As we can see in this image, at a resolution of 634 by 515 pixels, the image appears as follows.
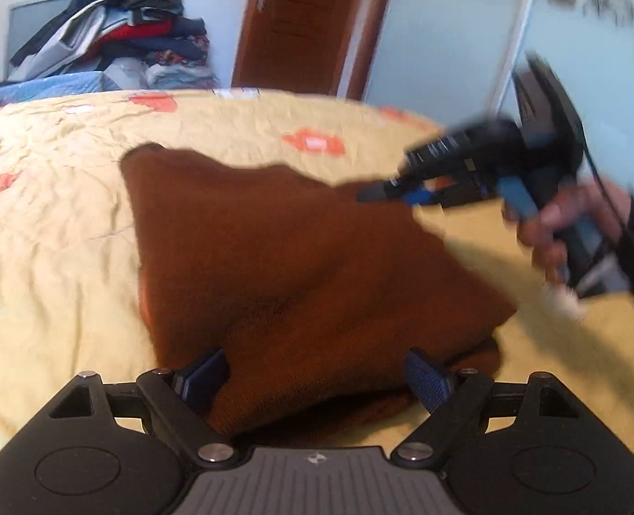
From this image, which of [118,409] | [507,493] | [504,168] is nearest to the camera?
[507,493]

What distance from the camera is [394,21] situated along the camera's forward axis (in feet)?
4.150

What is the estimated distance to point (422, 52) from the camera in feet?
3.824

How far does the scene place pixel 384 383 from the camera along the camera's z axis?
149 mm

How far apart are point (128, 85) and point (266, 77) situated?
113.3 cm

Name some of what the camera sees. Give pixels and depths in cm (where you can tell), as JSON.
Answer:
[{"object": "yellow flowered bedspread", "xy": [40, 250], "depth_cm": 19.3}, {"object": "folded brown garment", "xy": [303, 264]}, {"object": "wooden door", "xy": [303, 28], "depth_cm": 217.1}]

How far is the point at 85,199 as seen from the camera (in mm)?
255

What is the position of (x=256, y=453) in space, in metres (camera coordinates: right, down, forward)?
(-0.012, 0.039, 0.059)

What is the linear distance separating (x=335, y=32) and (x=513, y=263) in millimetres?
2678

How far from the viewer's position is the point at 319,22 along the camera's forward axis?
2.184 m

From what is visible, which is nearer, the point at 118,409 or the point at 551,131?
the point at 118,409

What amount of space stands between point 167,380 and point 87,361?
90 millimetres

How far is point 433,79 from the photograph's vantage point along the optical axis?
1.147 m

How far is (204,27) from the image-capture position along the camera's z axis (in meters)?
1.860

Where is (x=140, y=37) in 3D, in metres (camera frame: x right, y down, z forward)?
(-0.972, -1.235, 1.403)

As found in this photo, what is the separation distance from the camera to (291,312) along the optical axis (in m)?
0.168

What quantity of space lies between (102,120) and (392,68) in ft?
4.320

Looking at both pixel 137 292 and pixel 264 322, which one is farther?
pixel 137 292
